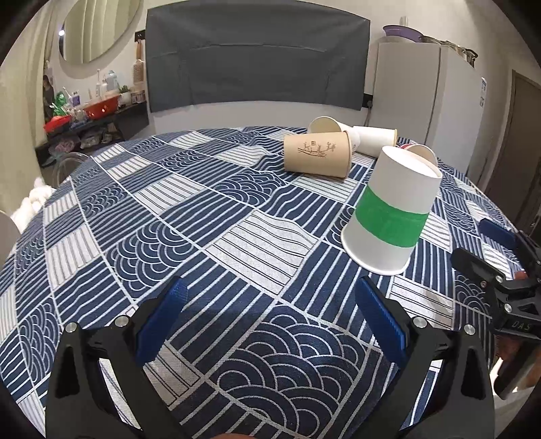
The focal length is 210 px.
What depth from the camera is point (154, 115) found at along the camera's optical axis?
0.84 m

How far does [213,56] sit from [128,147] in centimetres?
68.6

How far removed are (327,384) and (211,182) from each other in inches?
9.50

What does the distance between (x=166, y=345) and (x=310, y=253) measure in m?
0.13

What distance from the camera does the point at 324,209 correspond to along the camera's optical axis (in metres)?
0.22

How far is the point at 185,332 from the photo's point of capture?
4.30 inches

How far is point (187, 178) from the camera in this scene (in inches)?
10.25

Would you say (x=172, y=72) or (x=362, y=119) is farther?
(x=362, y=119)

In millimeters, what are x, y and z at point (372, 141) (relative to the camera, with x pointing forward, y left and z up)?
(340, -194, 150)

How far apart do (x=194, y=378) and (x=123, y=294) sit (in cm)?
8.4

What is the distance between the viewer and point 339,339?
111 millimetres

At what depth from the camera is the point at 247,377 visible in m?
0.09

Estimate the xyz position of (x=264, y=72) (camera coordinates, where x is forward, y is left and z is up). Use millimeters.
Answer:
(807, 23, 703)

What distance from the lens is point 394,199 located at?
0.12m

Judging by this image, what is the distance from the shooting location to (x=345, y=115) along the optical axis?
1016 millimetres

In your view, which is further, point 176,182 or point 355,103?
point 355,103

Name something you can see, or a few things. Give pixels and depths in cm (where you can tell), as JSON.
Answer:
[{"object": "green band", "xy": [393, 209]}, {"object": "tan cup", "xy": [315, 153], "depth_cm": 24.5}]

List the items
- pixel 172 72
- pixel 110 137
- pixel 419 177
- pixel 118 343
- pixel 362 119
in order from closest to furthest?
pixel 118 343 < pixel 419 177 < pixel 110 137 < pixel 172 72 < pixel 362 119
